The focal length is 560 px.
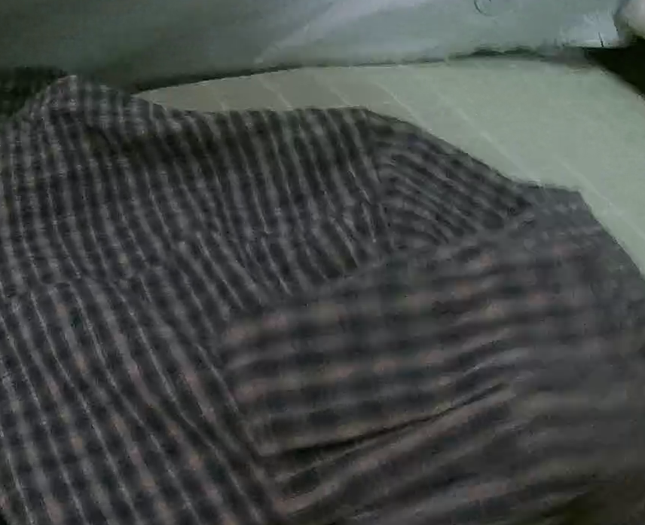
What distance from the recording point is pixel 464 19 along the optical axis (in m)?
0.401

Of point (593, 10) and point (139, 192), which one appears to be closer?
point (139, 192)

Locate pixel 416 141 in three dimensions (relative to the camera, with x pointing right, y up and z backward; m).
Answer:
(0.044, 0.059, -0.265)

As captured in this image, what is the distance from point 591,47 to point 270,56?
0.311 m

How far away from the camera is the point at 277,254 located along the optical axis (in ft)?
0.756

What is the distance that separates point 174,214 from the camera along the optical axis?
0.248 m

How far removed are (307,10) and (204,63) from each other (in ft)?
0.258

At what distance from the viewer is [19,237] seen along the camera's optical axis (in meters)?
0.233

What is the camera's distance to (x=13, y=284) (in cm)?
21.3

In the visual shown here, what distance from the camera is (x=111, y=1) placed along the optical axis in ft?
0.993

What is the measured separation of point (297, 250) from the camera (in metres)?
0.232

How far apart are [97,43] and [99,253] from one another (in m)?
0.168

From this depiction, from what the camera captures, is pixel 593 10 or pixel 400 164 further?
pixel 593 10

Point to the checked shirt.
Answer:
(200, 326)

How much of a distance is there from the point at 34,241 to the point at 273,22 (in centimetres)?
22.3

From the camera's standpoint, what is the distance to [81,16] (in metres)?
0.298

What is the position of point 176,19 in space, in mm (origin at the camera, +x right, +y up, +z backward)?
(-93, 162, -334)
